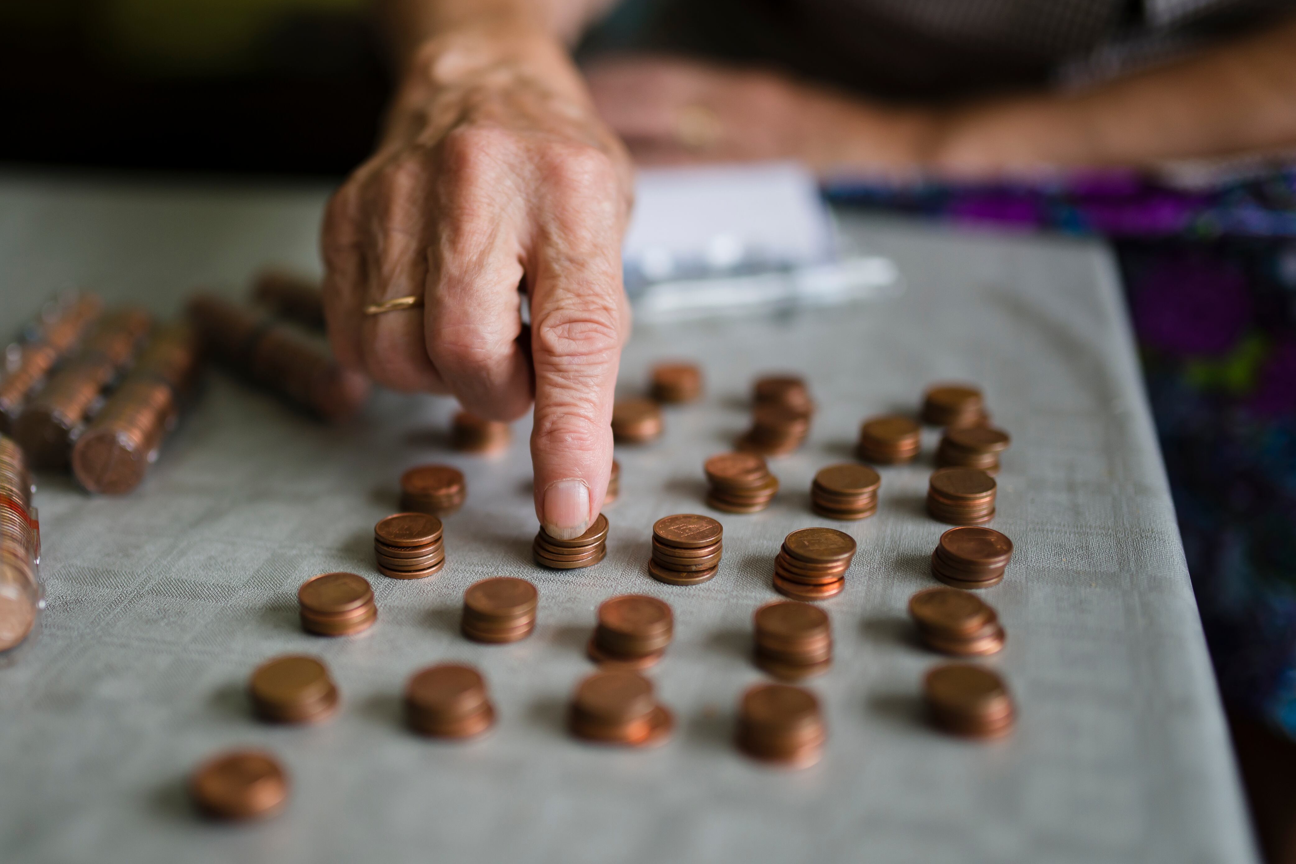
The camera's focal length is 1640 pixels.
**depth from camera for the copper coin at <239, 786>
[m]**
Depth: 0.315 m.

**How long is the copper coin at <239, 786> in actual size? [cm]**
I make the copper coin at <239, 786> about 1.9 cm.

